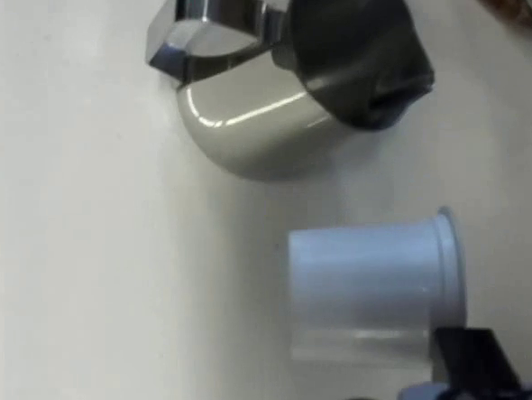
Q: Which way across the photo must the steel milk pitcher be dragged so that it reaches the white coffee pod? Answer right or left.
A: Right.
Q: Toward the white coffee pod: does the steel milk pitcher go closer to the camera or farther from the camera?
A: Closer.
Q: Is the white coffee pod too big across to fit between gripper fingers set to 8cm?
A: No.
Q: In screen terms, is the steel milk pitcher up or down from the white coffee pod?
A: Up.
